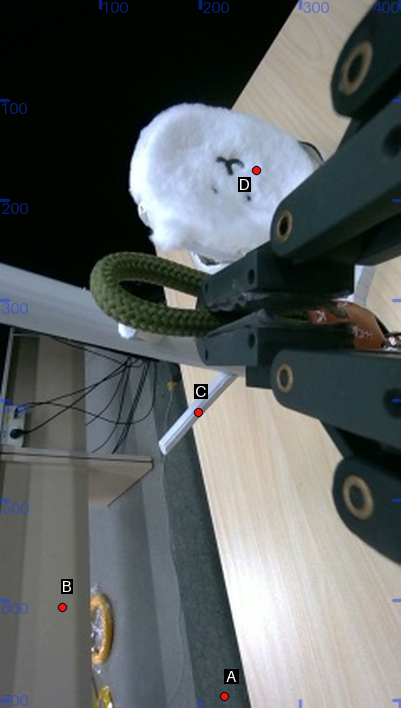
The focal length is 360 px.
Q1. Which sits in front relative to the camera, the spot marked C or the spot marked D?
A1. the spot marked C

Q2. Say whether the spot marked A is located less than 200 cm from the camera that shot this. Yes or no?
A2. yes

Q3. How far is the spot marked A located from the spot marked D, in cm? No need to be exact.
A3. approximately 148 cm

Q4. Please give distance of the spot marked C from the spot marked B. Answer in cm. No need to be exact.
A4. approximately 139 cm

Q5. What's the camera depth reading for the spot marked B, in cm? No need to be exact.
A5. approximately 120 cm

